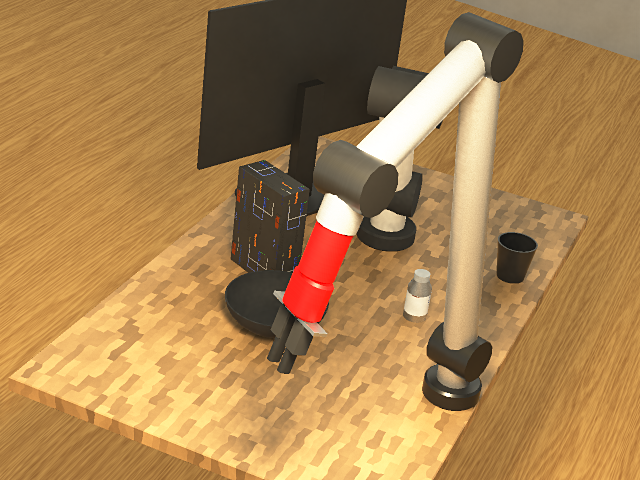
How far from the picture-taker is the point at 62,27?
5.33 meters

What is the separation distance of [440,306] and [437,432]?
1.305 feet

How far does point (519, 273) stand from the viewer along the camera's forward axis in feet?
8.29

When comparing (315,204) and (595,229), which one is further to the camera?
(595,229)

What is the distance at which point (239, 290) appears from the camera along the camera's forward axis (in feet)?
7.67

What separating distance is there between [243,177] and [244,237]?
125 millimetres

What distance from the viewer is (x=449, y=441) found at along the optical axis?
2.07 metres

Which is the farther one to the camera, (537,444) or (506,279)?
(537,444)

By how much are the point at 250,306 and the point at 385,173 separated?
0.78m

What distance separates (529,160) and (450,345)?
8.860ft

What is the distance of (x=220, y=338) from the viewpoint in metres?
2.26

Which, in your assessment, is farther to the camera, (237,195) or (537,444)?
(537,444)

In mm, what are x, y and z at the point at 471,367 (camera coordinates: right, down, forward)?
(257, 216, 2106)

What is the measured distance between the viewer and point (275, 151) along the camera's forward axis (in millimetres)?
4517

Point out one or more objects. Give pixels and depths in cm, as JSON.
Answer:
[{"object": "bottle", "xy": [418, 297], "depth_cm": 234.7}, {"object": "monitor", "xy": [292, 77], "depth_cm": 258.4}]

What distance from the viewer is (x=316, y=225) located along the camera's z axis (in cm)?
166.4

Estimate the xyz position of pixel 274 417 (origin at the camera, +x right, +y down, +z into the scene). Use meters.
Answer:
(-0.076, 0.296, 2.075)

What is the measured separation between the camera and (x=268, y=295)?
2368 mm
